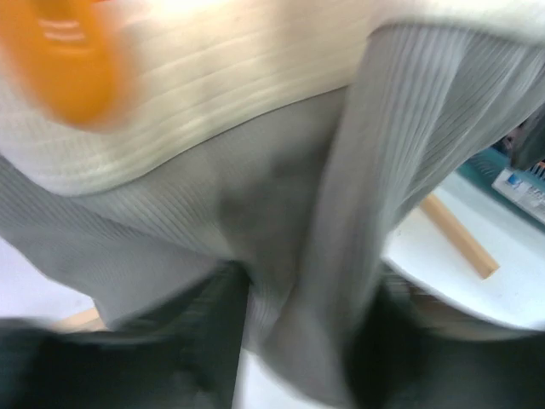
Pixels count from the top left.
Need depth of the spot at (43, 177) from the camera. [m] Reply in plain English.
From the lens, the spot at (43, 177) is about 0.090 m away.
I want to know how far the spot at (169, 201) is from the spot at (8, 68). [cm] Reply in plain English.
The segment joining the spot at (169, 201) and the spot at (8, 68) has a length of 4.2 cm.
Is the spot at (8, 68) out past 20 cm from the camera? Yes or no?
no
